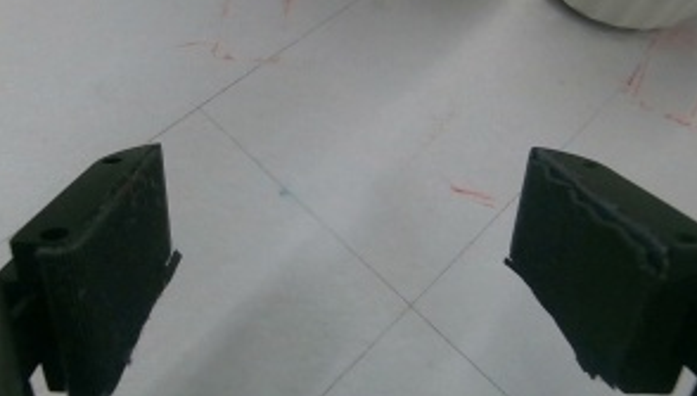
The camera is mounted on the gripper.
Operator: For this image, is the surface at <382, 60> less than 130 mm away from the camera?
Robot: Nope
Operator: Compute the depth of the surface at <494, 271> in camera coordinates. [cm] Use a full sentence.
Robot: From the viewpoint of this photo, the surface at <494, 271> is 15.0 cm away.
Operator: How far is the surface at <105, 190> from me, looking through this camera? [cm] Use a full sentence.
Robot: Measured from the camera, the surface at <105, 190> is 8.4 cm away.
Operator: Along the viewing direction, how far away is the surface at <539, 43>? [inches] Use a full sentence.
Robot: From the viewpoint of this photo, the surface at <539, 43> is 7.7 in away.
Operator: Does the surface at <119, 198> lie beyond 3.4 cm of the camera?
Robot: Yep
